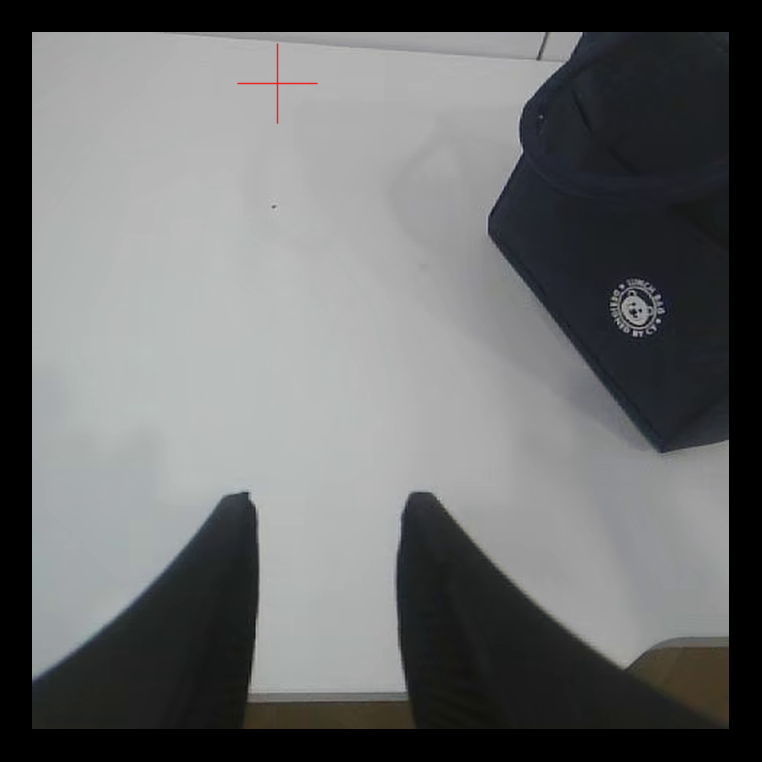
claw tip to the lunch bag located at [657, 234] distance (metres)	0.339
